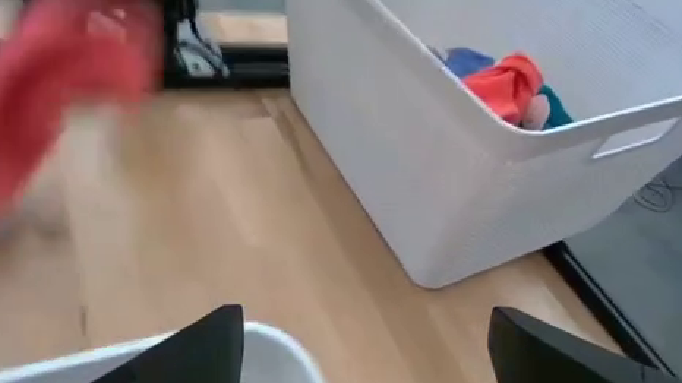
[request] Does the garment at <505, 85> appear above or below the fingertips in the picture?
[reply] above
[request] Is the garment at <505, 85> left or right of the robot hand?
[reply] right
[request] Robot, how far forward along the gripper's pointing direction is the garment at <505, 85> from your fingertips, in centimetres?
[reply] 30.7
